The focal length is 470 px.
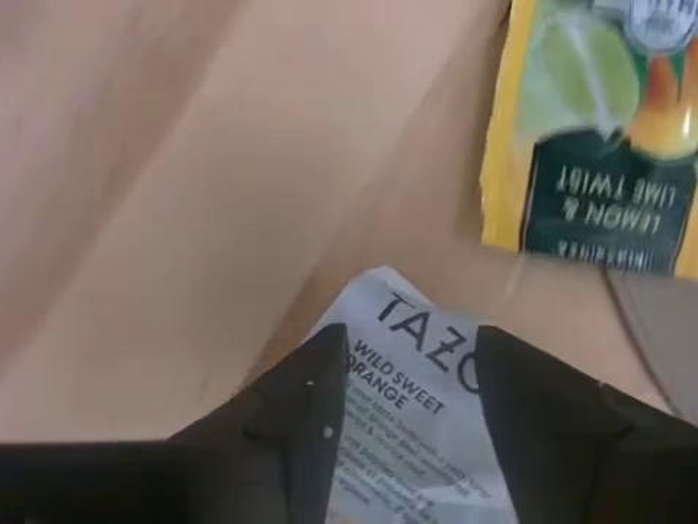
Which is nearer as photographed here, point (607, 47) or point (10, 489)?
point (10, 489)

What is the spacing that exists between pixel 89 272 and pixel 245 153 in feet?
0.118

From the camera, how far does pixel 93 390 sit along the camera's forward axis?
0.302 feet

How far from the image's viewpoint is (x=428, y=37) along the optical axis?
8.7 centimetres

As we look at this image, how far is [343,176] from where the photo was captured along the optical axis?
0.294 feet

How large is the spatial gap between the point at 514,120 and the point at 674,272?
0.164ft

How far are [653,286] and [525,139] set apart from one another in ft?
0.149

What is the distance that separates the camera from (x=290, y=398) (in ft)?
0.227

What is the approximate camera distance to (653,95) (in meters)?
0.088

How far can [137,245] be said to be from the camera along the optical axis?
0.288 ft

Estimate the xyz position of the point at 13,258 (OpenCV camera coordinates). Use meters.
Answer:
(-0.060, -0.001, 0.086)

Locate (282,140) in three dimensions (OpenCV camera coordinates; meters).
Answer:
(-0.012, -0.022, 0.087)

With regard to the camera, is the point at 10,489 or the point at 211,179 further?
the point at 211,179

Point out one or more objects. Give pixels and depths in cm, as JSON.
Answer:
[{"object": "orange-and-white tea packet", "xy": [403, 408], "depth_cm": 10.0}, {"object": "yellow-green packet", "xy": [630, 131], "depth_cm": 8.9}]

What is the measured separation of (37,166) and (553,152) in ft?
0.309

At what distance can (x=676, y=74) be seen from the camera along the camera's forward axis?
88 mm

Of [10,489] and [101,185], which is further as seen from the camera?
[101,185]

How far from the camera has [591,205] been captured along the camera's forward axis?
0.093 metres
